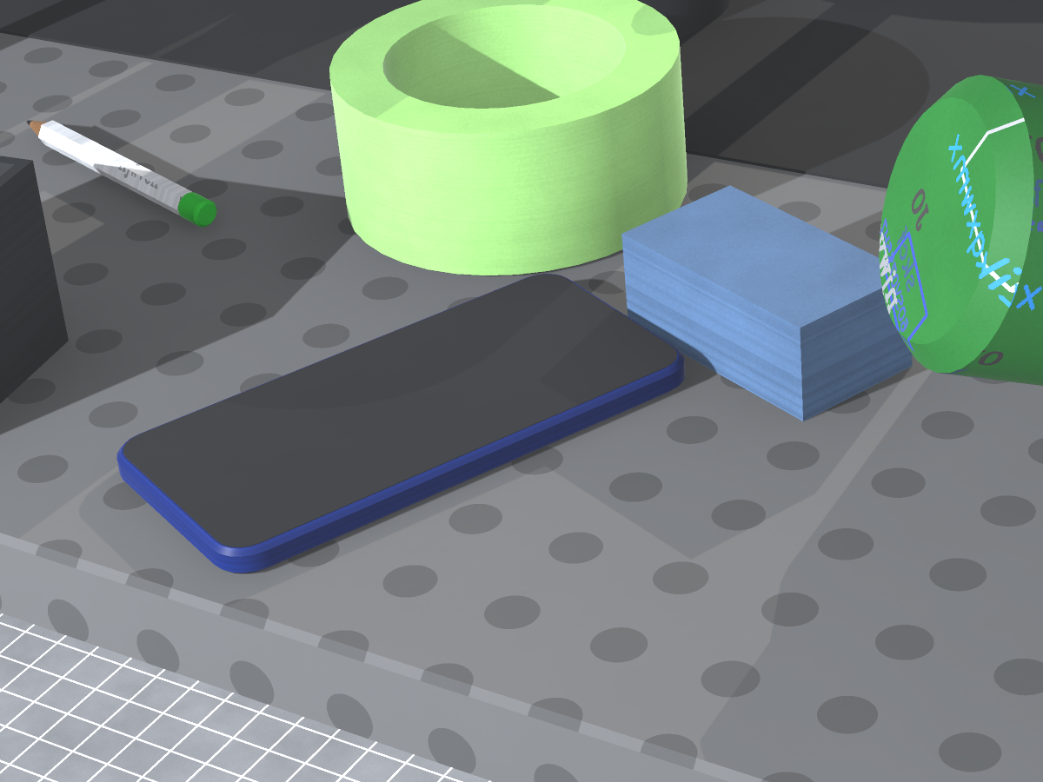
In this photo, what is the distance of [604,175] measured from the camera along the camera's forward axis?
81.9 cm

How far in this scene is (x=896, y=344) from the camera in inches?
29.84

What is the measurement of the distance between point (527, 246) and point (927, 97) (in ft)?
0.547

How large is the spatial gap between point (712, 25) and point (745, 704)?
386 millimetres

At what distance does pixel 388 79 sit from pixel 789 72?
0.498 ft

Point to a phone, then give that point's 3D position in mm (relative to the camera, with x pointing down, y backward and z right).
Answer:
(395, 420), at (8, -748, -34)

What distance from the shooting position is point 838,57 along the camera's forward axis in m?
0.939

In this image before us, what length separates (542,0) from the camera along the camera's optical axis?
2.894ft

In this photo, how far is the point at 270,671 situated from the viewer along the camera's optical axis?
695 millimetres

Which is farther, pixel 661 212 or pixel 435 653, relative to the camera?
pixel 661 212

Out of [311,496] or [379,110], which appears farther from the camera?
[379,110]

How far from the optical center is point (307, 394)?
2.507 feet

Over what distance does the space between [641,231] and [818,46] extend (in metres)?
0.193

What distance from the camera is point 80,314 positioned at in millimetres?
831

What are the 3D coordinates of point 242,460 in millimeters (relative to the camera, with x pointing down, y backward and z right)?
(19, -737, -75)

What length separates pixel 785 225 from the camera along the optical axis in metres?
0.780

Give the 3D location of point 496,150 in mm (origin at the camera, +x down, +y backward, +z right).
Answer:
(-71, -806, -7)

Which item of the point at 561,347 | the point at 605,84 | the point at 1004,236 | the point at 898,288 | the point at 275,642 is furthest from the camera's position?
the point at 605,84
